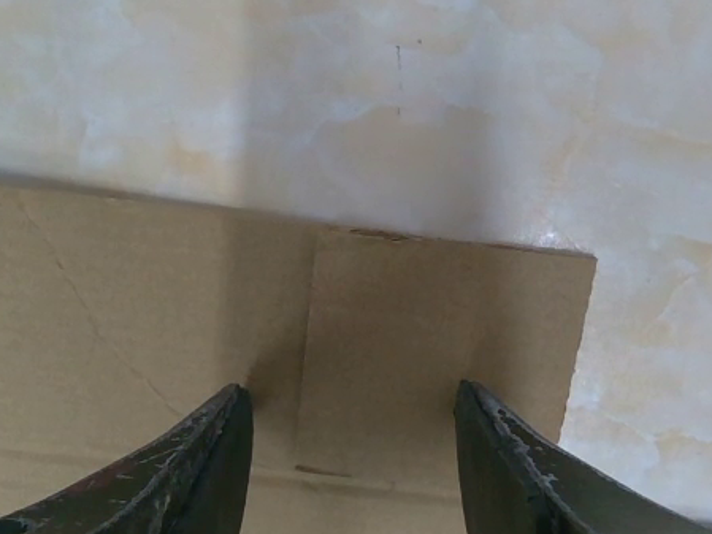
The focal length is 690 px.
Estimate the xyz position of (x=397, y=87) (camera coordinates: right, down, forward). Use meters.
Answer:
(0.008, -0.035, 0.138)

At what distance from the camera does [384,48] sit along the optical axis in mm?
137

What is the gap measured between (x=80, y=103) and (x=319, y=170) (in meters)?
0.05

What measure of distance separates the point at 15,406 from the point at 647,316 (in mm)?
143

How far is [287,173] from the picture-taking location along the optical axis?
0.14 metres

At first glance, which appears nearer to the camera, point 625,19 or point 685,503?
point 625,19

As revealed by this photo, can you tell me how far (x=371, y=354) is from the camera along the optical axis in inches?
5.90

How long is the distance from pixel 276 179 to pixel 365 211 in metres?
0.02

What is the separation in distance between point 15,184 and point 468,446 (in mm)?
108

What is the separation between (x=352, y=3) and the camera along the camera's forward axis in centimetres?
13.5

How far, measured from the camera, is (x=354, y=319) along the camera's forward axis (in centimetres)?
14.8

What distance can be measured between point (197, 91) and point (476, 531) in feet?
0.33

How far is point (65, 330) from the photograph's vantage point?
15.2 centimetres

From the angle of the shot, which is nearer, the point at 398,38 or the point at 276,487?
the point at 398,38

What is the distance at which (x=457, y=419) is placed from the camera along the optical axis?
0.15 metres

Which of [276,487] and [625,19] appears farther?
[276,487]

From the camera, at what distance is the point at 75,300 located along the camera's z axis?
0.15 metres

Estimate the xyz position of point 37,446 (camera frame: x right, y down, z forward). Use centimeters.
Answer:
(-7.4, 4.2, 15.8)

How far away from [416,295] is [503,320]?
2.0cm

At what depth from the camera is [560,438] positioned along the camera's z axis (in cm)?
15.3

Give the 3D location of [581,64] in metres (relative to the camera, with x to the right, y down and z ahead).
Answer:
(0.044, -0.040, 0.135)
